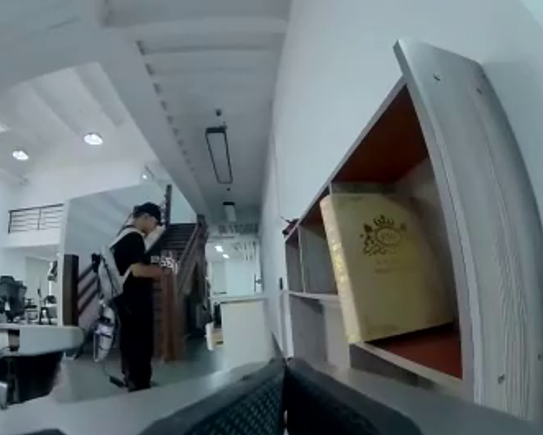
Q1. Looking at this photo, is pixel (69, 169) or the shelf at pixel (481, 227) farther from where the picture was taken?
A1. Pixel (69, 169).

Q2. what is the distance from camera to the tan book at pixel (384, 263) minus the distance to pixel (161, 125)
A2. Roughly -2.16m.

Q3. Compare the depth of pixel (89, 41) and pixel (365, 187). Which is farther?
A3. Pixel (89, 41).

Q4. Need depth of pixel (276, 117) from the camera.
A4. Roughly 2.21m.

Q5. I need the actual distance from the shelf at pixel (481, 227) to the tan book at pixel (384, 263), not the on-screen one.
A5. Roughly 0.18m.

